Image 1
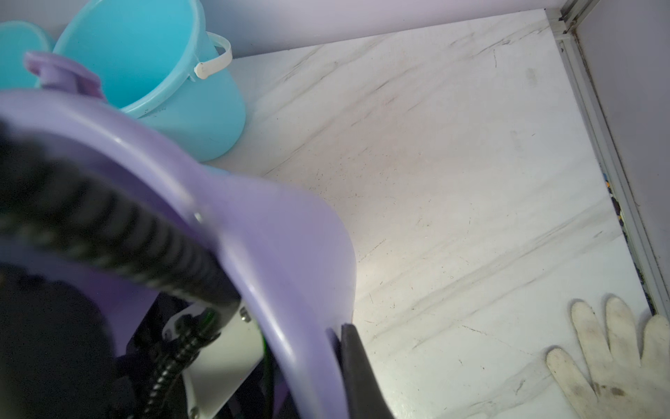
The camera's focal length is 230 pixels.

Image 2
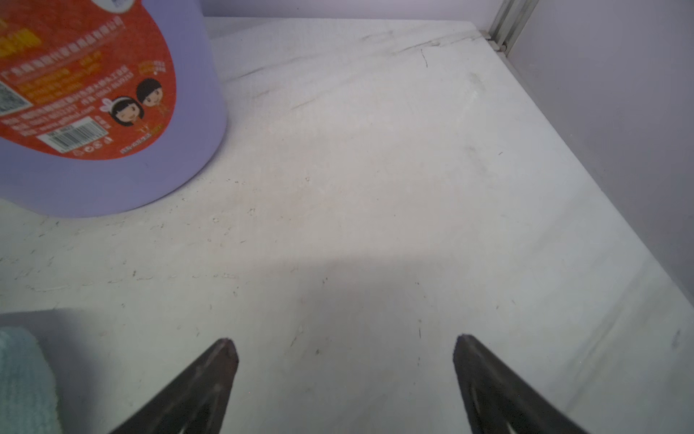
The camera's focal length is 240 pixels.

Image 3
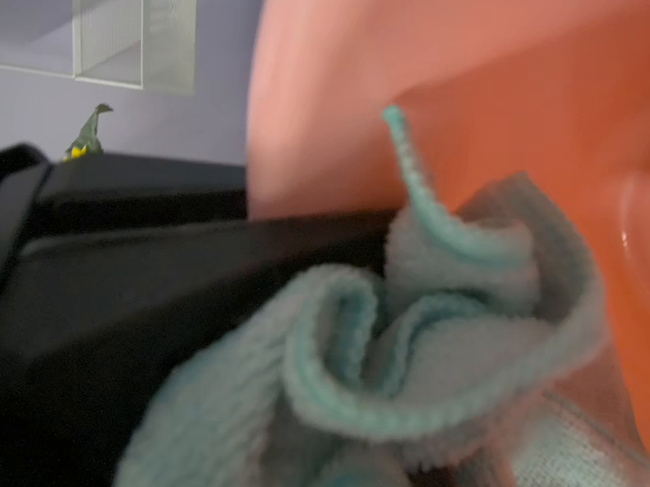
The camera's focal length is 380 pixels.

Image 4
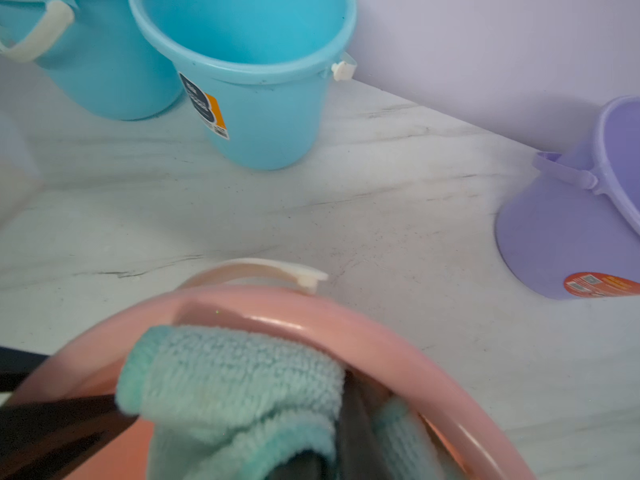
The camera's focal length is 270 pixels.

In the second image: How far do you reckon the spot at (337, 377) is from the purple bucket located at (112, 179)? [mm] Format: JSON {"estimate_mm": 170}
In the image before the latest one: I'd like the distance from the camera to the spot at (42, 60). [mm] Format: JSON {"estimate_mm": 478}
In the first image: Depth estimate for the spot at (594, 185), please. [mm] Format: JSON {"estimate_mm": 351}
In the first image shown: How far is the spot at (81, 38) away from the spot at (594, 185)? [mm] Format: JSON {"estimate_mm": 777}
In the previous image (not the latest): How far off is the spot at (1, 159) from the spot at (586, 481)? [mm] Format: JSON {"estimate_mm": 153}
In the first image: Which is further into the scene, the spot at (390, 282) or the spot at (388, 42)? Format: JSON {"estimate": "spot at (388, 42)"}
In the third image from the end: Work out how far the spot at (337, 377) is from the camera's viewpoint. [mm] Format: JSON {"estimate_mm": 135}
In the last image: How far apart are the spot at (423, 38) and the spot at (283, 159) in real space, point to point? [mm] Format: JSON {"estimate_mm": 293}
